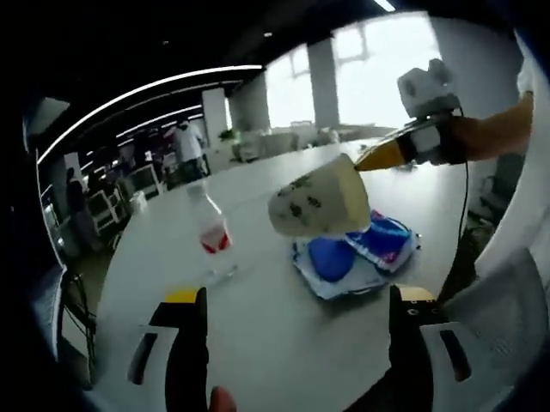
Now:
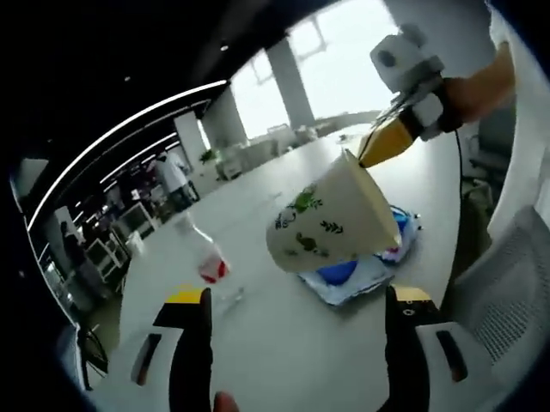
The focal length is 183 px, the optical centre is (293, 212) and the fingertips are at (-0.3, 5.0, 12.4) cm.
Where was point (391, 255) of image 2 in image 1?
[386, 265]
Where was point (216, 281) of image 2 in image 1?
[216, 252]
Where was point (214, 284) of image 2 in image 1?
[213, 255]
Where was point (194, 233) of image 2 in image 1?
[203, 202]
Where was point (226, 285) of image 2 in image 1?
[223, 258]
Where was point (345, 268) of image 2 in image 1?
[340, 266]
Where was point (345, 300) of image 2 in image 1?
[335, 297]
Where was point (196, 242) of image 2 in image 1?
[201, 213]
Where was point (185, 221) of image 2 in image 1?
[192, 191]
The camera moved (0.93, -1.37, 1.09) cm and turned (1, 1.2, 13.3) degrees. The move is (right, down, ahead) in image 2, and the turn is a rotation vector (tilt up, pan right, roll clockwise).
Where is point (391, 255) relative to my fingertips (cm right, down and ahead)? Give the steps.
In image 1: (386, 265)
Lens distortion: too large to triangulate
Estimated depth ≈ 25.4 cm
Right of the camera ≈ 15.6 cm
Down from the camera ≈ 6.9 cm
Offset = (right, down, depth) − fingertips = (15.6, 6.9, 25.4) − (-0.3, 5.0, 12.4) = (15.9, 1.9, 13.0) cm
Between the fingers? no
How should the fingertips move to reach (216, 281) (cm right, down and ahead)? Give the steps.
In image 1: (216, 252)
Lens distortion: too large to triangulate
Estimated depth ≈ 26.0 cm
Right of the camera ≈ -12.3 cm
Down from the camera ≈ 11.1 cm
Offset = (right, down, depth) − fingertips = (-12.3, 11.1, 26.0) − (-0.3, 5.0, 12.4) = (-12.0, 6.1, 13.6) cm
Between the fingers? no
